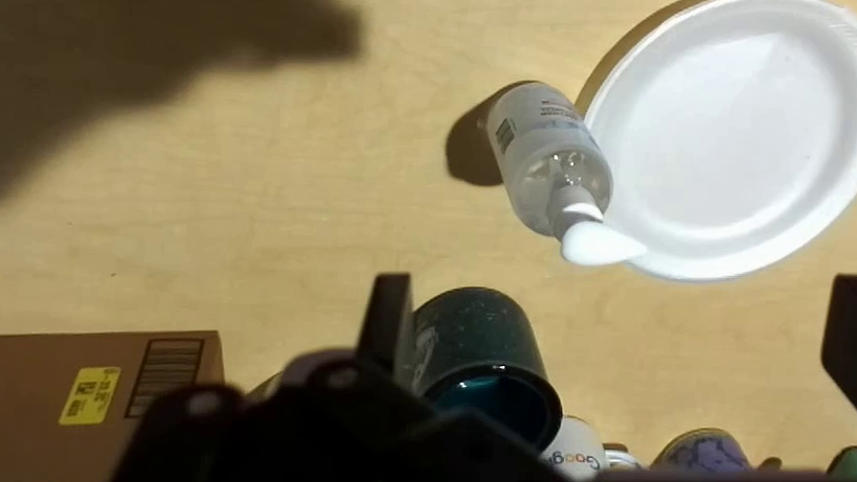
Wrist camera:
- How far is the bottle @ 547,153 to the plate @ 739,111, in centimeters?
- 18 cm.
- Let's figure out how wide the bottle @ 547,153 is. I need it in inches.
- 2 in.
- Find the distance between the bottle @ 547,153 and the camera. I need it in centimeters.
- 41 cm.
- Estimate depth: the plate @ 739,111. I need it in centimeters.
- 52 cm.
